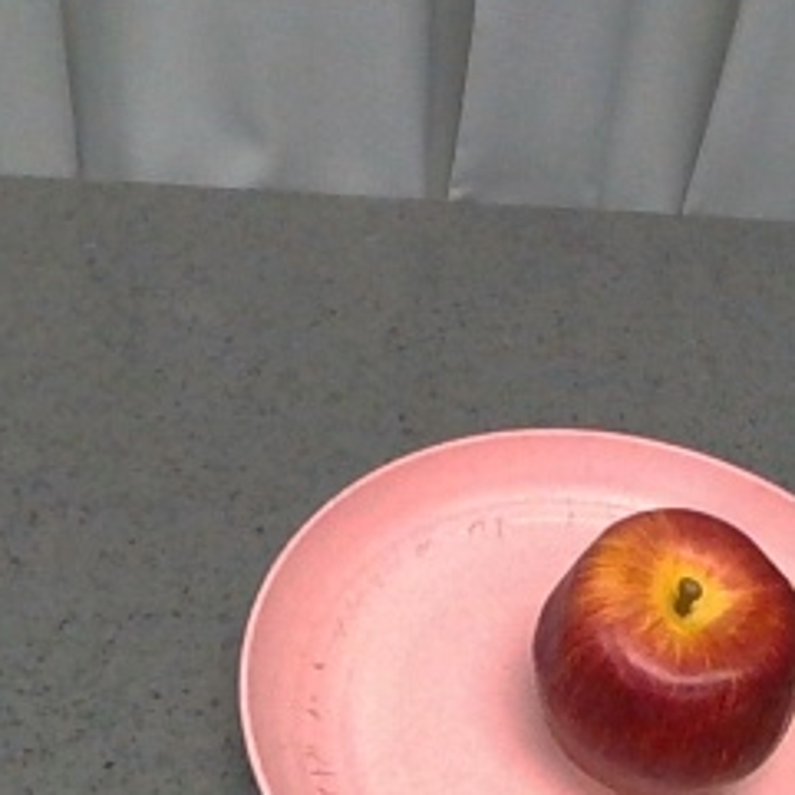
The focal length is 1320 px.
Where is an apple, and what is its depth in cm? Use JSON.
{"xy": [667, 644], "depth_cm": 36.5}
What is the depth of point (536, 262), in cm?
65.8
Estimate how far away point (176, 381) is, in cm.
56.5
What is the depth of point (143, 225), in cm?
66.8
